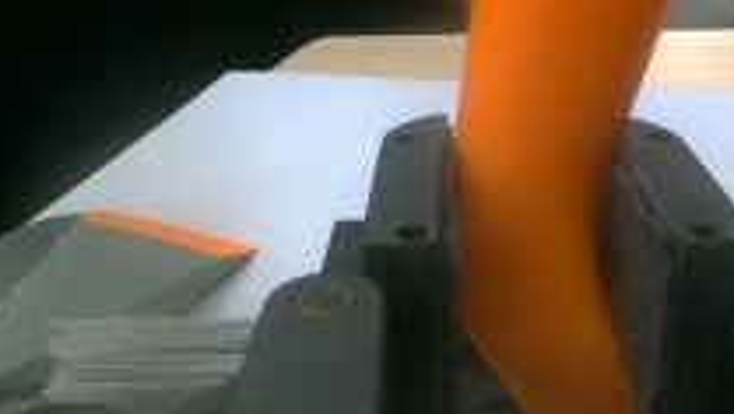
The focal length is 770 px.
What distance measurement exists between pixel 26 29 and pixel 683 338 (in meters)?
1.348

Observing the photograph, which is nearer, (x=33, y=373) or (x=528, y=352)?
(x=528, y=352)

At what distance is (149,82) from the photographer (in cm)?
142.4

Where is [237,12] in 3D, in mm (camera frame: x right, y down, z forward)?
(-261, -399, 1566)

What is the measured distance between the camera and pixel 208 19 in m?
1.514

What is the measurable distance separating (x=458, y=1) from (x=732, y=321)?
4.705ft

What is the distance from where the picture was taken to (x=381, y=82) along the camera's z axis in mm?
543

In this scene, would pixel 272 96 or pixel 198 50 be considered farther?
pixel 198 50

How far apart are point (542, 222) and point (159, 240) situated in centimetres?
41.5

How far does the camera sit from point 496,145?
0.086 meters

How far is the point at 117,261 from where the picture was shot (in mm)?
481

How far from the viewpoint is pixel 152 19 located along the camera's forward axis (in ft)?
4.670

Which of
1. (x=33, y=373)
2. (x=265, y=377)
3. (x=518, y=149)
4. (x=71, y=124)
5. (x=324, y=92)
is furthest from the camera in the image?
(x=71, y=124)

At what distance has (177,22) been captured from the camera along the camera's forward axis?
4.793 ft

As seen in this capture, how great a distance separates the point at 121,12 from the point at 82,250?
0.974 meters

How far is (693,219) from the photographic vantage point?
0.072m

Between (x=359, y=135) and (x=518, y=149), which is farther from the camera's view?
(x=359, y=135)

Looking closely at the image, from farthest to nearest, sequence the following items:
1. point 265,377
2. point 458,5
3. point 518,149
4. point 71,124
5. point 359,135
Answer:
point 458,5
point 71,124
point 359,135
point 518,149
point 265,377

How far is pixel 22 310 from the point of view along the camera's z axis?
48.3cm

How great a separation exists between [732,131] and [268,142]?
312 millimetres

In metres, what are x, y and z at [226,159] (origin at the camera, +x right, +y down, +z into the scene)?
(-0.096, -0.034, 0.547)

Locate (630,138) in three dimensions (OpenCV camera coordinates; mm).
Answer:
(33, -8, 91)
